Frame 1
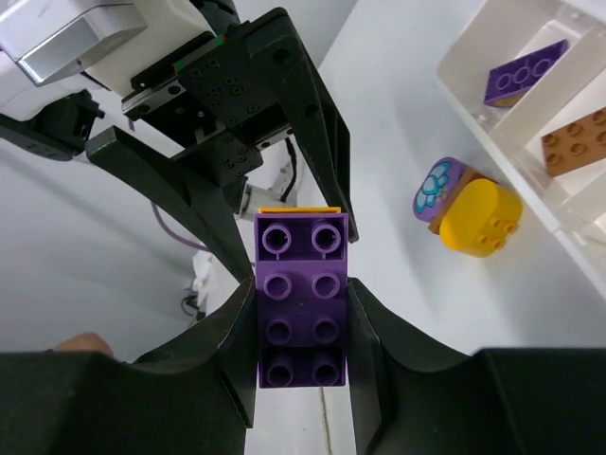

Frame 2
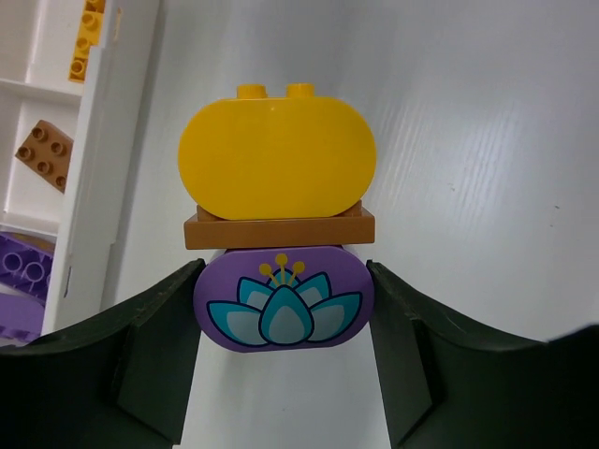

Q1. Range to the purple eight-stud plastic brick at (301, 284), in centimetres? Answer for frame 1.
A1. 12.5

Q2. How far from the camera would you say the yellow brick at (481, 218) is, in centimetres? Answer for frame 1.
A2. 28.8

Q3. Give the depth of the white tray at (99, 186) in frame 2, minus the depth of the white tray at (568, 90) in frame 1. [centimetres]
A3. -4.4

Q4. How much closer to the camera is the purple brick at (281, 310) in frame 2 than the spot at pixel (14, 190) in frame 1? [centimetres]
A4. 94.3

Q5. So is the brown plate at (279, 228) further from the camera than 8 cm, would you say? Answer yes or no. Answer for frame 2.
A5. yes

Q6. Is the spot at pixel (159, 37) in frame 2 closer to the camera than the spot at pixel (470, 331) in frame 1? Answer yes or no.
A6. yes

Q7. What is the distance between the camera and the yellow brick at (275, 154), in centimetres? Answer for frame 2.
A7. 11.6

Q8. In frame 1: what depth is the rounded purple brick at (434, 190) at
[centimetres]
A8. 34.1

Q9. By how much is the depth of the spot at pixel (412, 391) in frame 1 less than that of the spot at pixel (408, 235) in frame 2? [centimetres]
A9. 19.8

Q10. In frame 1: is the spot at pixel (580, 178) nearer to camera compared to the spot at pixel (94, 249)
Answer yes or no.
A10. yes

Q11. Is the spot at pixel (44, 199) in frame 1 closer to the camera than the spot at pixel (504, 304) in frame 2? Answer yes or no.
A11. no

